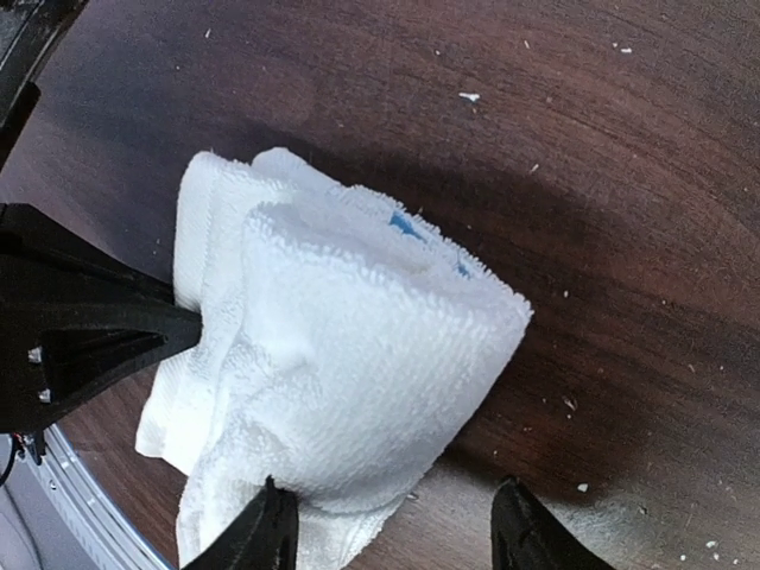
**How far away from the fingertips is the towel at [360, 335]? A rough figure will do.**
0.05 m

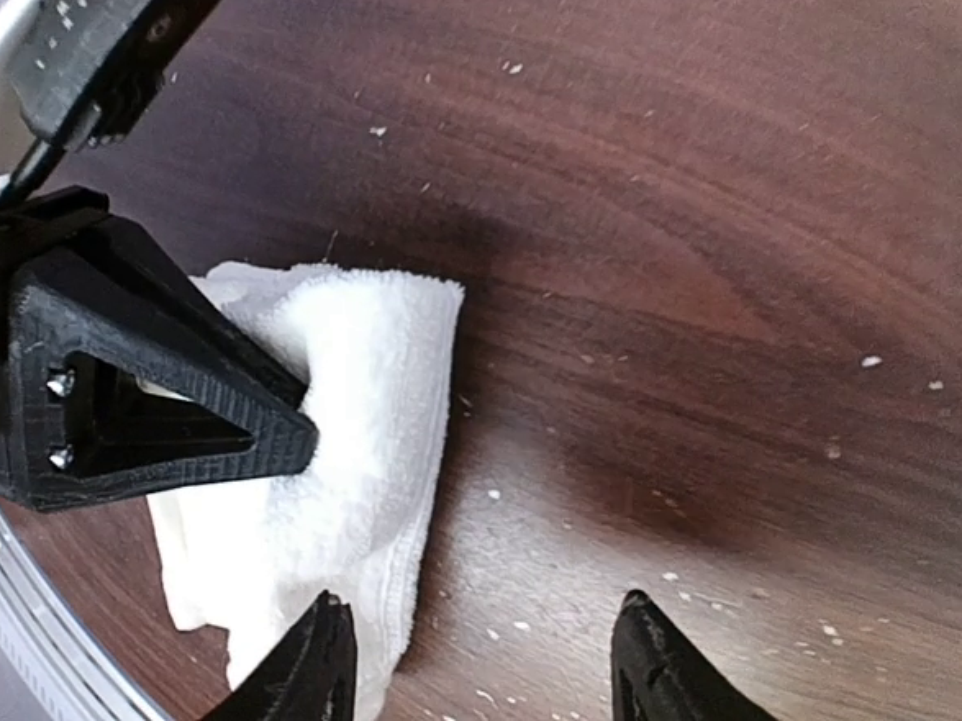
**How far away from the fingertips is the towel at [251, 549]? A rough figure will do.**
0.08 m

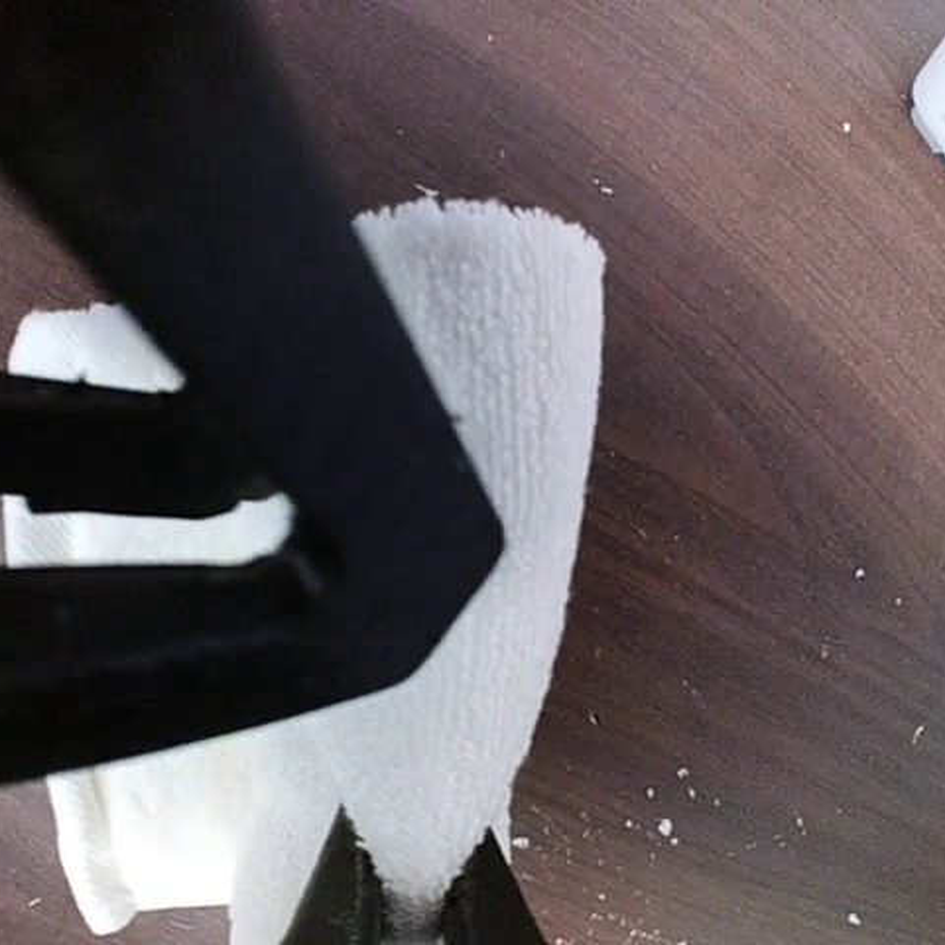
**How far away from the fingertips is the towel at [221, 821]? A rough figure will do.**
0.05 m

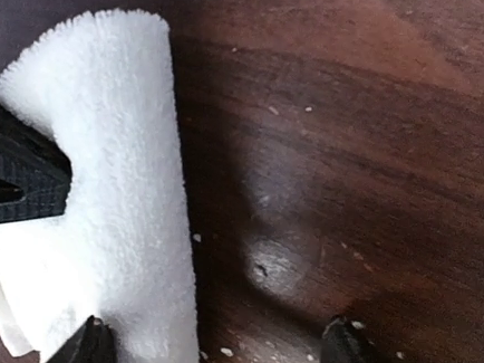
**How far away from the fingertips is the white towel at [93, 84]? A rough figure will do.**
0.07 m

